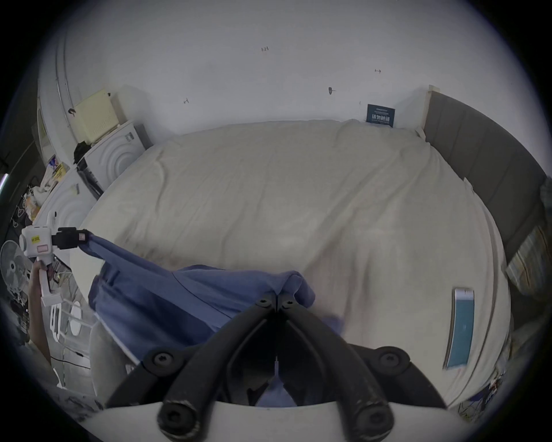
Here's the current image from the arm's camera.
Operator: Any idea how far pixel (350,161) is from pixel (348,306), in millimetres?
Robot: 414 millimetres
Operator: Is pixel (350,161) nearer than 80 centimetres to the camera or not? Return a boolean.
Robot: true
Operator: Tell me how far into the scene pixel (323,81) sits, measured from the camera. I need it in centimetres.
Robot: 66.0 centimetres
